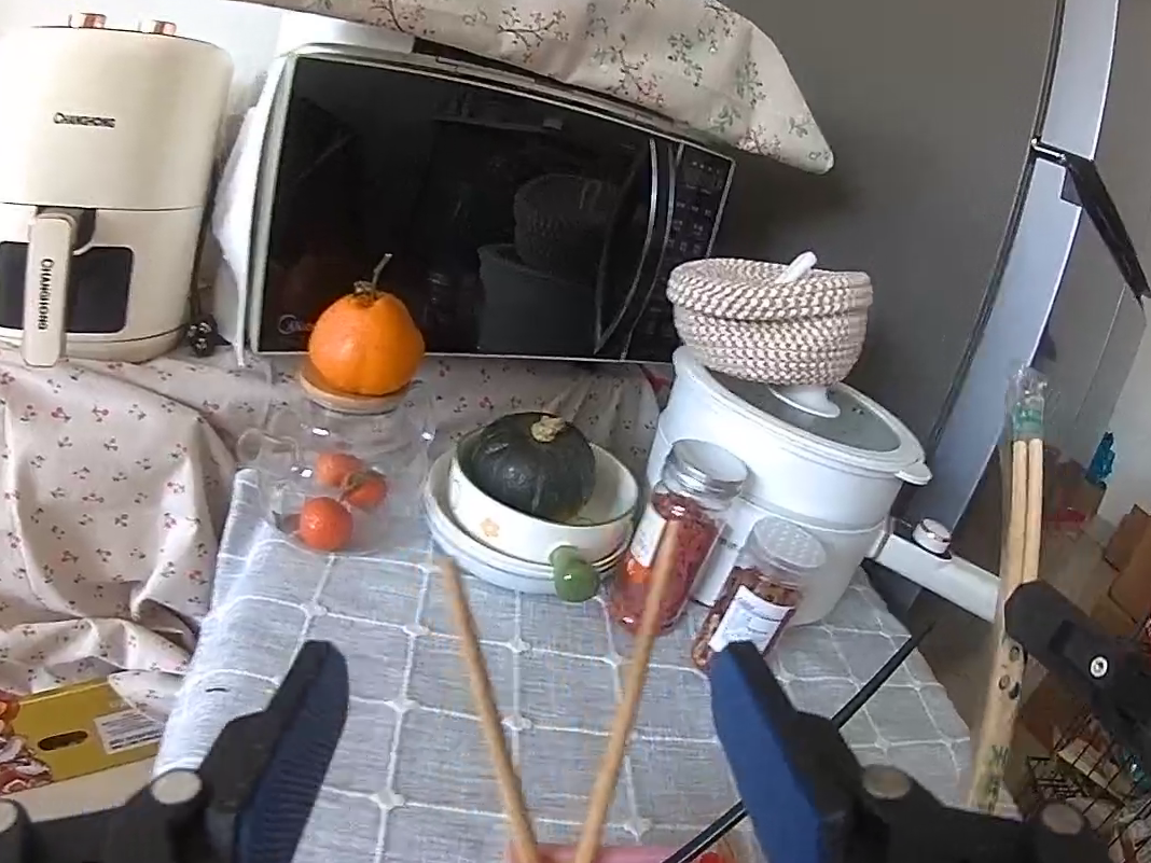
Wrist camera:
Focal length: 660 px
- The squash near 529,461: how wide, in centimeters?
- 10.5 centimeters
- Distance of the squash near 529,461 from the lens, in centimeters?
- 50.1 centimeters
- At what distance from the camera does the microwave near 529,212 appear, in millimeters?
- 553 millimeters
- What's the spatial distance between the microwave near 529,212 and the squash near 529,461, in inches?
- 9.0 inches
